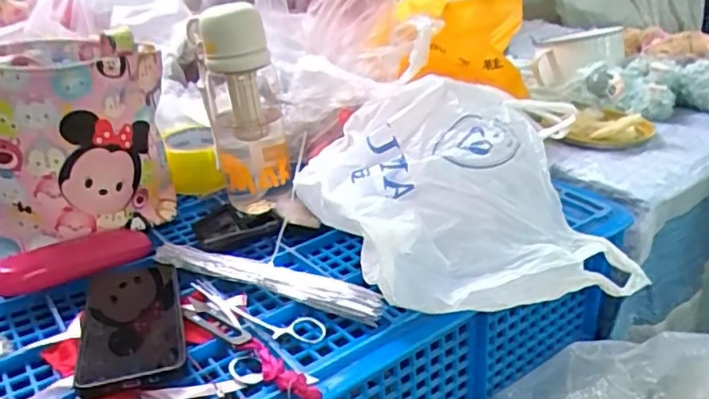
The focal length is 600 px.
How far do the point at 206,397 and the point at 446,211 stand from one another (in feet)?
0.814

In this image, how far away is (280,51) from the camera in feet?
2.285

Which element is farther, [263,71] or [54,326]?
[263,71]

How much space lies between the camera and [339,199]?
0.507 m

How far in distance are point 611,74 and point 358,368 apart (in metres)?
0.666

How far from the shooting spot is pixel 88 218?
1.948 ft

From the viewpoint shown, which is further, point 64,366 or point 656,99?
point 656,99

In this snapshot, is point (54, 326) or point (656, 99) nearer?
point (54, 326)

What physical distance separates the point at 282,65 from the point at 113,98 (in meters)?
0.220

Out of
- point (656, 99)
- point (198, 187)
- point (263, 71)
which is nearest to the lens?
point (263, 71)

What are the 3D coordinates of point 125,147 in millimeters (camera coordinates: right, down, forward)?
(-231, -53, 602)

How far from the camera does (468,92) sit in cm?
56.8

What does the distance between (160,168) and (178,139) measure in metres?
0.146

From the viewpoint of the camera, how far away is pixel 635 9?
1.565 meters

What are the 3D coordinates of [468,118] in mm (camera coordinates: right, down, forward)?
(106, -75, 554)

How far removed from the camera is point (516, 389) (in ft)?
1.773

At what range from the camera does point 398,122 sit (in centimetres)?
57.2

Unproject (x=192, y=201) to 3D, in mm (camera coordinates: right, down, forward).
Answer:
(-192, 2, 708)

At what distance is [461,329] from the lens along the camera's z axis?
1.754 ft

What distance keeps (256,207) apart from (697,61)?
0.720 metres

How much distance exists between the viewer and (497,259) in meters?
0.511

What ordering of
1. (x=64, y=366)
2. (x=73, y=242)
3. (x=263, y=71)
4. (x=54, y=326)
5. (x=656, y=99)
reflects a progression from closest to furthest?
(x=64, y=366)
(x=54, y=326)
(x=73, y=242)
(x=263, y=71)
(x=656, y=99)

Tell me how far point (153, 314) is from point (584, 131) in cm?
59.5
